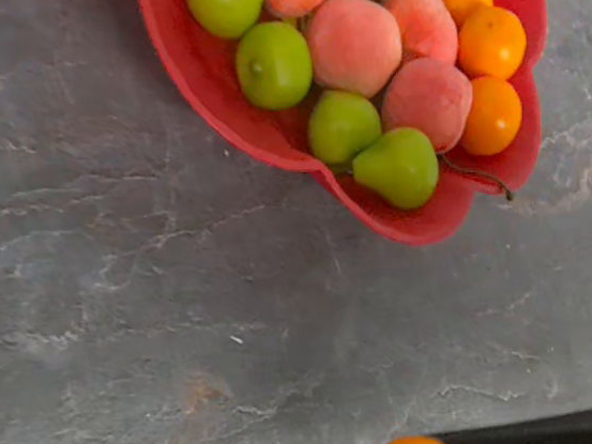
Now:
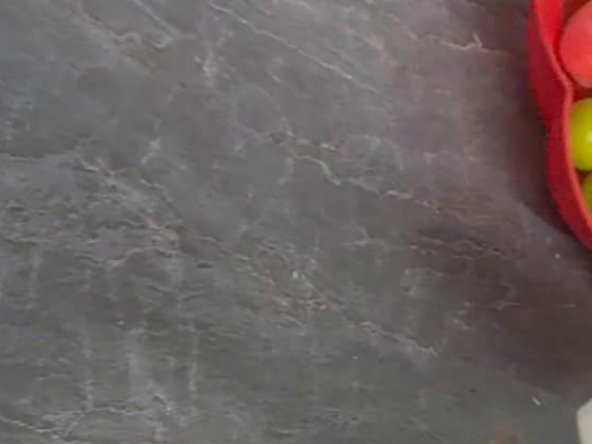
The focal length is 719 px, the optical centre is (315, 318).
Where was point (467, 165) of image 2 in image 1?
[64, 75]
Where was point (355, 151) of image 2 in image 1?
out of view
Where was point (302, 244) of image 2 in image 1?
out of view
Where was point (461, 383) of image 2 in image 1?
[125, 358]
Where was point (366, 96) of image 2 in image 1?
out of view
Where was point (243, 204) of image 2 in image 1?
out of view
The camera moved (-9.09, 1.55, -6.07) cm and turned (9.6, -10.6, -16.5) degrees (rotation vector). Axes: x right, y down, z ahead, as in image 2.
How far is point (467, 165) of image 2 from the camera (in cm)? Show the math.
In image 1: (64, 75)
Lens distortion: small, but non-square pixels can throw off triangulation
Estimated depth ≈ 33.5 cm
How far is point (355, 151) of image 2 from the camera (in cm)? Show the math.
In image 1: out of view, so can't triangulate
Estimated depth ≈ 30.2 cm
